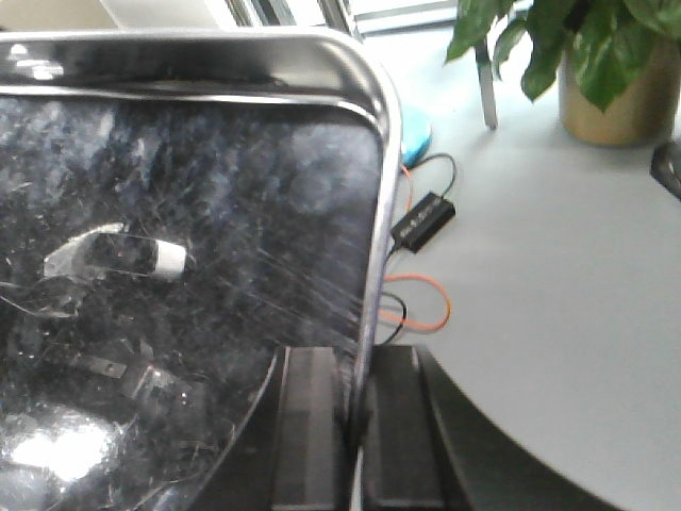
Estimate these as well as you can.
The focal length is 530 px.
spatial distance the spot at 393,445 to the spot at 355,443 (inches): 0.8
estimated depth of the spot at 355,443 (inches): 4.4
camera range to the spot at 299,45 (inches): 7.2
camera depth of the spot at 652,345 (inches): 42.3
